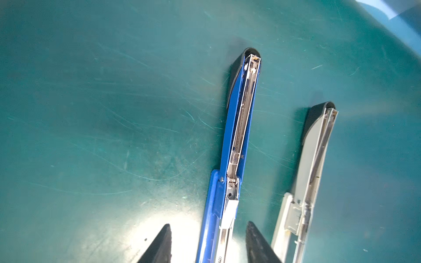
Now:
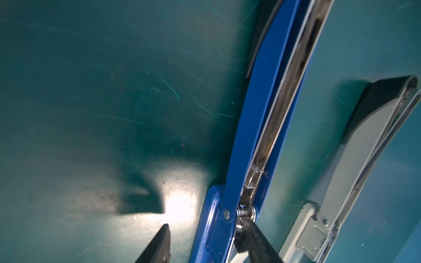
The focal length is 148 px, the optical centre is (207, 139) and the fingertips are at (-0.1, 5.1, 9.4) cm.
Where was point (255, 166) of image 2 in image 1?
[235, 150]
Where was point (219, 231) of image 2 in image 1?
[218, 194]
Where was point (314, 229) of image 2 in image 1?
[294, 210]
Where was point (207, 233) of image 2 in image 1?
[212, 200]
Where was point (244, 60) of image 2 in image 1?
[225, 101]
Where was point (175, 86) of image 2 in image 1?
[192, 114]
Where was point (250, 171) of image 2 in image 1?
[232, 153]
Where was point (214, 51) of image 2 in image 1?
[210, 98]
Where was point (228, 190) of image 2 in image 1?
[221, 168]
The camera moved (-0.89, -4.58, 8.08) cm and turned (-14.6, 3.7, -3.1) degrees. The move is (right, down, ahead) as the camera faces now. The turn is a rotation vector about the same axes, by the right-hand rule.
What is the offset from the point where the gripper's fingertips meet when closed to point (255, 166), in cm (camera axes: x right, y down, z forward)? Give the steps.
In image 1: (235, 150)
Lens distortion: small
With the camera's turn undone = (235, 150) rotated by (14.6, -3.7, 3.1) degrees = (226, 113)
Parallax in y = 113 - 166 = -53 px
Pixels from centre = 113 - 139 = -26 px
Depth = (focal length * move down - pixels from centre * move ahead) / parallax = (148 * (-4.58) - (-26) * 8.08) / (-53) = (-677.84 - (-210.08)) / (-53) = -467.76 / (-53) = 8.8 cm
Right of the camera = (x - centre x) * depth / focal length = (255 - 207) * 8.8 / 148 = 2.9 cm
Down from the camera = (y - centre y) * depth / focal length = (166 - 139) * 8.8 / 148 = 1.6 cm
From the fingertips = (right, down, depth) - fingertips = (2.9, 1.6, 8.8) - (-0.1, 5.1, 9.4) = (3.0, -3.5, -0.6) cm
Between the fingers? no
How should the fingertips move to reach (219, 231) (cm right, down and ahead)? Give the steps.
In image 1: (218, 194)
Lens distortion: small
With the camera's turn undone = (218, 194) rotated by (14.6, -3.7, 3.1) degrees = (206, 154)
Parallax in y = 154 - 231 = -77 px
Pixels from centre = 154 - 139 = 15 px
Depth = (focal length * move down - pixels from centre * move ahead) / parallax = (148 * (-4.58) - 15 * 8.08) / (-77) = (-677.84 - 121.2) / (-77) = -799.04 / (-77) = 10.4 cm
Right of the camera ≈ 0.8 cm
Down from the camera ≈ 6.0 cm
From the fingertips = (right, down, depth) - fingertips = (0.8, 6.0, 10.4) - (-0.1, 5.1, 9.4) = (0.9, 0.9, 1.0) cm
Between the fingers? maybe
